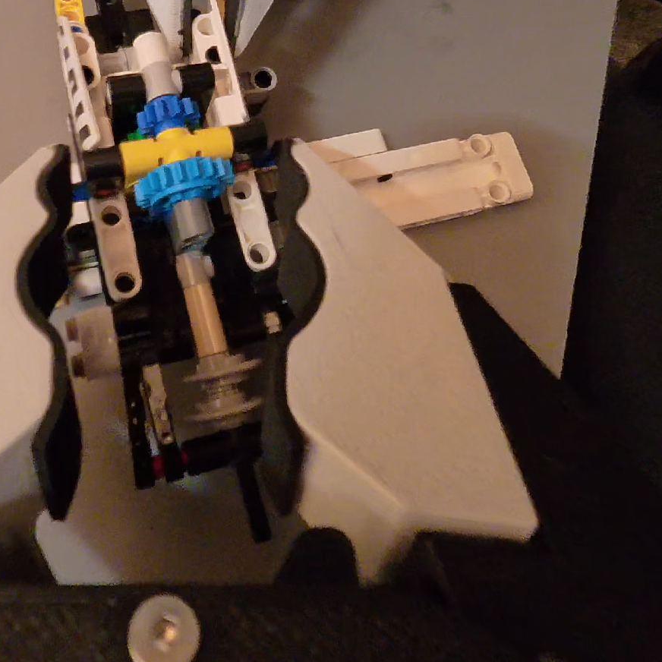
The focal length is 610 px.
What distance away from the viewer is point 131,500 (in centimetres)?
15.6

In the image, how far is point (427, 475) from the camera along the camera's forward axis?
2.99 inches

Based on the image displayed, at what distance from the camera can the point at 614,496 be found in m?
0.08

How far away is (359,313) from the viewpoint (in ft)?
0.31

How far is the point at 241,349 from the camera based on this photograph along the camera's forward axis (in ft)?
0.45

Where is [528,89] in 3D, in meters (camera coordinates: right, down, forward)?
(0.067, -0.089, 0.232)

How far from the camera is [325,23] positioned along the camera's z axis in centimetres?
21.5

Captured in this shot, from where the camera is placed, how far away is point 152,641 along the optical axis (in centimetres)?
5.5

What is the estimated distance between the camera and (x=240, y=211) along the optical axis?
13.6 cm

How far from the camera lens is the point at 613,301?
0.22 metres
